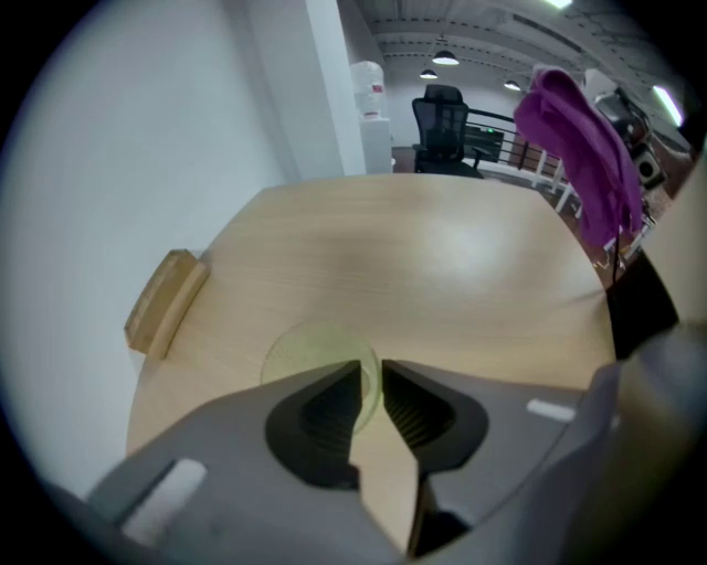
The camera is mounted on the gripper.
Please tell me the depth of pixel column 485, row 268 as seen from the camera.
22.1cm

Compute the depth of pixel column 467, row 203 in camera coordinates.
33.0cm

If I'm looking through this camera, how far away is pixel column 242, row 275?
26.1cm

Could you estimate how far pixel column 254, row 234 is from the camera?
33.6cm

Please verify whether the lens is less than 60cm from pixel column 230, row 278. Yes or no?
Yes

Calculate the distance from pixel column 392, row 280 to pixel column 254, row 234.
32.5cm

